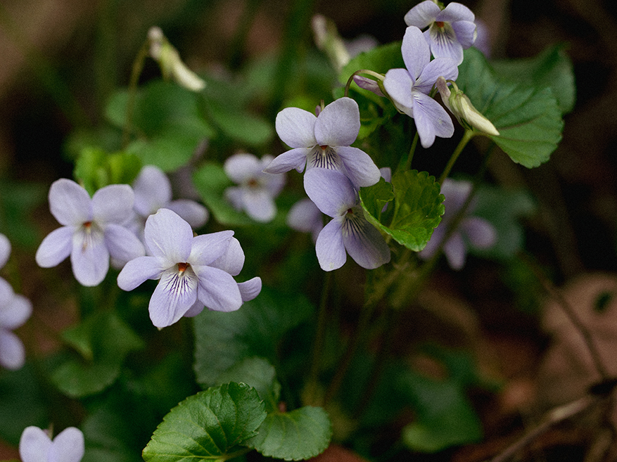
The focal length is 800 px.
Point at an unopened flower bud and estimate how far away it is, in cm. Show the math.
Pixel: (464, 108)
Endpoints: (436, 81), (494, 136)
Size in pixels = √((494 − 436)² + (136 − 81)²) = 80 px
True size ≈ 1.4 cm
Distance = focal length × true size / size in pixels = 800 × 1.4 / 80 = 14.0 cm
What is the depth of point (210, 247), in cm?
14.0
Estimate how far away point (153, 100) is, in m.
0.194
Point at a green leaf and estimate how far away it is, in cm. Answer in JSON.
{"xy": [205, 456], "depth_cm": 14.0}
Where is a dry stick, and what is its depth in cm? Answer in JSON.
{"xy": [511, 452], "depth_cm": 15.9}
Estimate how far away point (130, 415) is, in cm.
16.9
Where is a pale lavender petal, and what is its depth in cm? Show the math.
Pixel: (173, 297)
Endpoints: (155, 325), (190, 271)
Size in pixels = √((190 − 155)² + (325 − 271)²) = 64 px
True size ≈ 1.1 cm
Distance = focal length × true size / size in pixels = 800 × 1.1 / 64 = 13.8 cm
